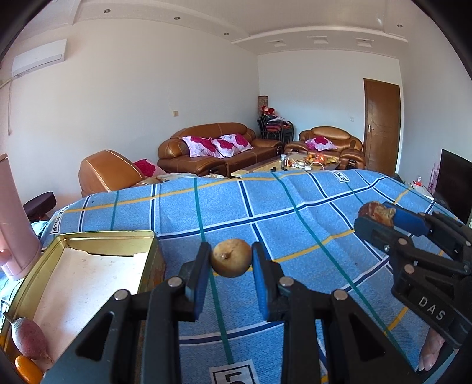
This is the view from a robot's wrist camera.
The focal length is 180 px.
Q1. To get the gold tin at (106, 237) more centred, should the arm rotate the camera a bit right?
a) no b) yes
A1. a

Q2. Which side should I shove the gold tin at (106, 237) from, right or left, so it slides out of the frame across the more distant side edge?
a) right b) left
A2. b

